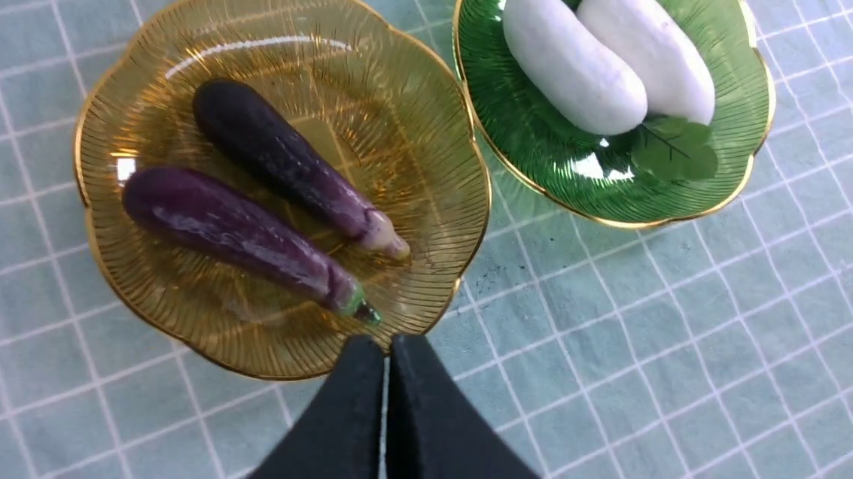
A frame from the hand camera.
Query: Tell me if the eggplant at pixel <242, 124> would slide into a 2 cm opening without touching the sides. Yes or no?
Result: No.
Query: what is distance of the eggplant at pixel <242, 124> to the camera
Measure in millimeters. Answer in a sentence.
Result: In camera coordinates, the eggplant at pixel <242, 124> has a depth of 412 mm.
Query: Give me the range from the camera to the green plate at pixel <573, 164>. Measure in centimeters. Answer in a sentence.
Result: The range from the camera to the green plate at pixel <573, 164> is 49.3 cm.
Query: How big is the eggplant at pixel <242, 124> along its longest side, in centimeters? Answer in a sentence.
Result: Tip to tip, the eggplant at pixel <242, 124> measures about 14.8 cm.
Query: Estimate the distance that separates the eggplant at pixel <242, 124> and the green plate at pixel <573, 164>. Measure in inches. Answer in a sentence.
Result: The distance separating the eggplant at pixel <242, 124> and the green plate at pixel <573, 164> is roughly 9.4 in.
